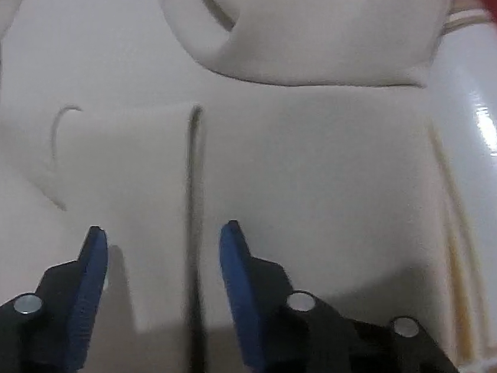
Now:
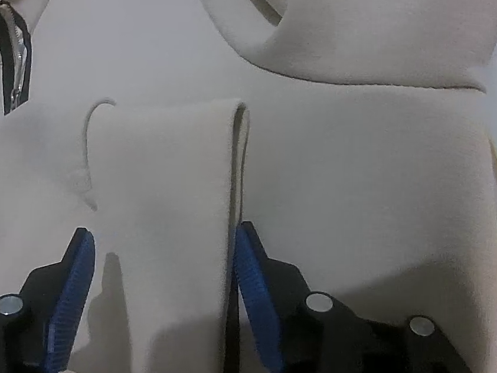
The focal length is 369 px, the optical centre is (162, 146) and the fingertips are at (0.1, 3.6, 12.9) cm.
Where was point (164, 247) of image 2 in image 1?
[131, 243]
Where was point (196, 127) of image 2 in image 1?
[157, 129]
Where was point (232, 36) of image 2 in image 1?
[189, 42]
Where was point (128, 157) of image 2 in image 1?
[93, 158]
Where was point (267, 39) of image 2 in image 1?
[221, 45]
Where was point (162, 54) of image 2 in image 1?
[124, 61]
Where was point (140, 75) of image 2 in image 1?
[104, 81]
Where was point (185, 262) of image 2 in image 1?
[152, 257]
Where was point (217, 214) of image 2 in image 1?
[177, 212]
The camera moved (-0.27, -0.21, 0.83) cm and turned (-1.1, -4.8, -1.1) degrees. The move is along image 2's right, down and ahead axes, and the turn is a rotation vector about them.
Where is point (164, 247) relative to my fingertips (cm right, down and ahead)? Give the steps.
In image 1: (131, 243)
Lens distortion: small
With the camera's turn undone = (131, 243) rotated by (1.1, 4.8, 1.1) degrees = (160, 235)
Disparity in y = 235 - 247 = -12 px
Pixels from centre = 235 - 146 = 89 px
Depth = (focal length · move down - pixels from centre · move ahead) / disparity = (369 · (-0.21) - 89 · 0.83) / (-12) = (-77.49 - 73.87) / (-12) = -151.36 / (-12) = 12.6 cm
Right of the camera = (x - centre x) · depth / focal length = (164 - 162) · 12.6 / 369 = 0.1 cm
Down from the camera = (y - centre y) · depth / focal length = (247 - 146) · 12.6 / 369 = 3.4 cm
Offset = (right, down, depth) - fingertips = (0.1, 3.4, 12.6) - (0.1, 3.6, 12.9) = (0.0, -0.2, -0.3) cm
If I closed now, would that point be between the fingertips? yes
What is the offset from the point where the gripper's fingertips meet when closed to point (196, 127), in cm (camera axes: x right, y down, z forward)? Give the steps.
In image 1: (157, 129)
Lens distortion: small
With the camera's turn undone = (157, 129) rotated by (1.1, 4.8, 1.1) degrees = (188, 122)
Disparity in x = 188 - 196 = -8 px, too small to triangulate
Estimated depth ≈ 12.6 cm
Right of the camera = (x - centre x) · depth / focal length = (196 - 162) · 12.6 / 369 = 1.2 cm
Down from the camera = (y - centre y) · depth / focal length = (127 - 146) · 12.6 / 369 = -0.6 cm
Offset = (right, down, depth) - fingertips = (1.2, -0.6, 12.6) - (0.1, 3.6, 12.9) = (1.1, -4.2, -0.3) cm
If I closed now, would that point be between the fingertips? no
